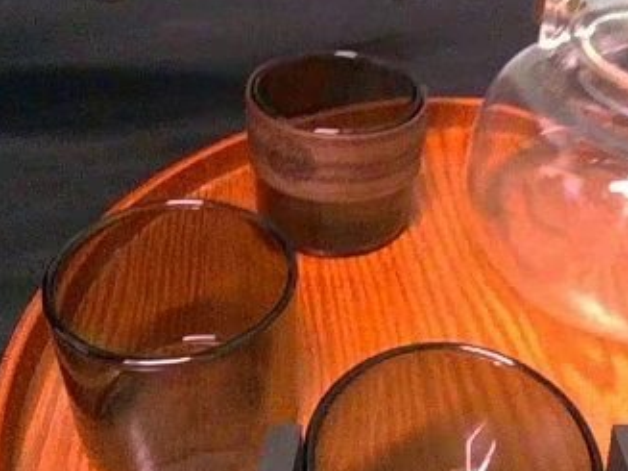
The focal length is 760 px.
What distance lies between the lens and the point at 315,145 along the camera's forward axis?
27.6 centimetres

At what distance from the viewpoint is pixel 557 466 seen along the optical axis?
17.8 centimetres

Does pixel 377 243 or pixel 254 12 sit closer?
pixel 377 243

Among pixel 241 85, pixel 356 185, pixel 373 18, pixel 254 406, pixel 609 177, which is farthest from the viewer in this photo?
pixel 373 18

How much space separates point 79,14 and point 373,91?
26.8 cm

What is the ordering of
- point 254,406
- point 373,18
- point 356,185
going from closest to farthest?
point 254,406 < point 356,185 < point 373,18

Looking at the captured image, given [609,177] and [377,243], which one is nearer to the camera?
[609,177]

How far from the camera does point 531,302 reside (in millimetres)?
283

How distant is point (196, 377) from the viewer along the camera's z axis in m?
0.194

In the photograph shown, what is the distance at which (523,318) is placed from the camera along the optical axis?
10.90 inches

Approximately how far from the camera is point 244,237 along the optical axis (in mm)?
239

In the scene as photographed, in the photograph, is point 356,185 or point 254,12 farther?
point 254,12

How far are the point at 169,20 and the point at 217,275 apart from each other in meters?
0.297

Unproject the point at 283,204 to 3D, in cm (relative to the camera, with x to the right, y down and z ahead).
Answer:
(-1.1, -1.2, 29.9)

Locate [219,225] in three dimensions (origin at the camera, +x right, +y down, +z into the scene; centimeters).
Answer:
(-2.8, -0.3, 24.1)

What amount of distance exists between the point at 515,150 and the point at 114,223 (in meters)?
0.135

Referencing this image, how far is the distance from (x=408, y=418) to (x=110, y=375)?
0.239 ft

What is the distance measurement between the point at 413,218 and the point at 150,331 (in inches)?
4.84

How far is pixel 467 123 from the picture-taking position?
0.389 m

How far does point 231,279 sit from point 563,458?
0.125 m

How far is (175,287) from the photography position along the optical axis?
0.259 metres

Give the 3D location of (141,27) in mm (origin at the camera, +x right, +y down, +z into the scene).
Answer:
(-107, -131, 493)

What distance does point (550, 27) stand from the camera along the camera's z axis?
0.918ft
